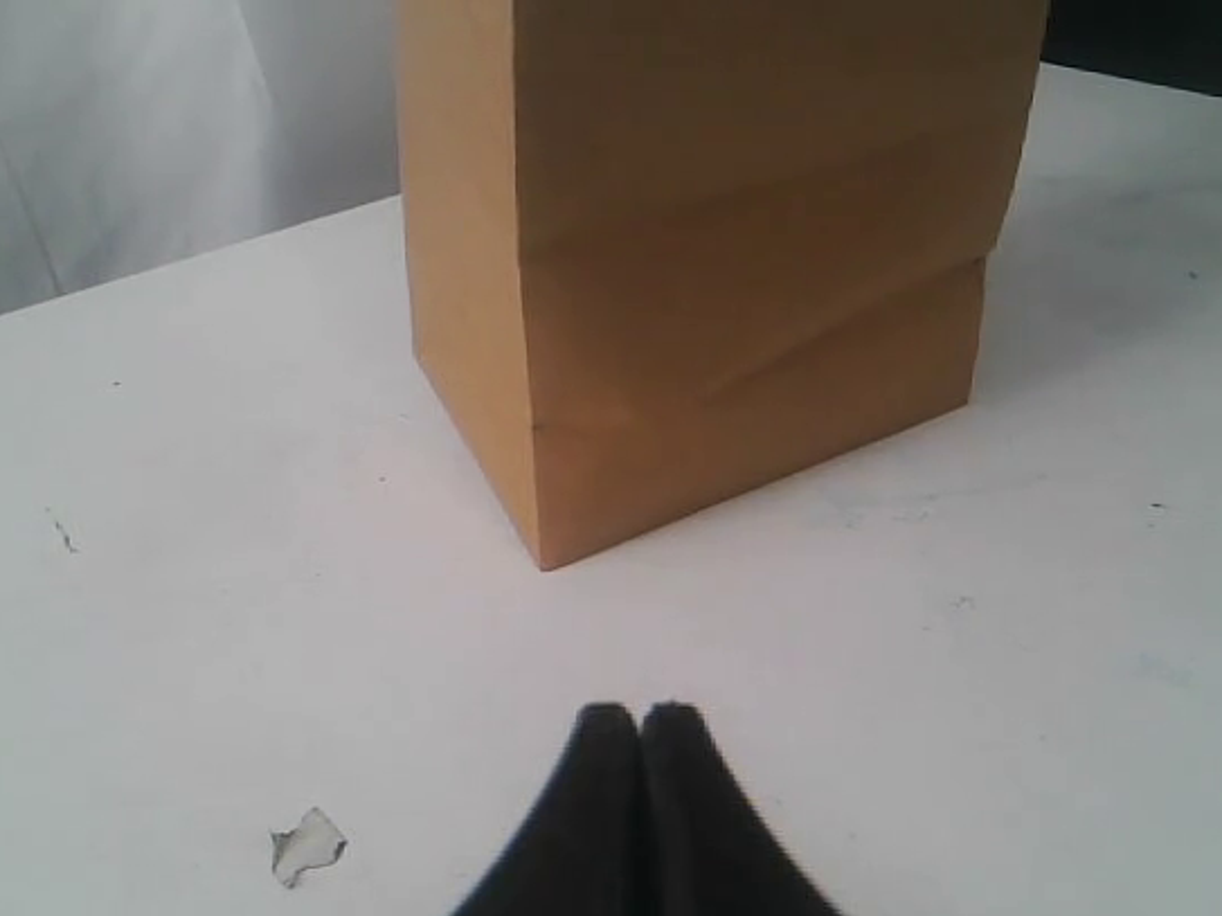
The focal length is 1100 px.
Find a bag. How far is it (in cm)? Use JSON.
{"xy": [716, 246], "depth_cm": 35.7}
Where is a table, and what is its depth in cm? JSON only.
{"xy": [1076, 676], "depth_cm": 35.2}
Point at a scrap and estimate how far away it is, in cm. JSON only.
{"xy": [309, 847], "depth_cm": 32.5}
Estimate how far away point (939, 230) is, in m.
0.43
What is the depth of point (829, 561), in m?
0.41
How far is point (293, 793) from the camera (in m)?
0.34
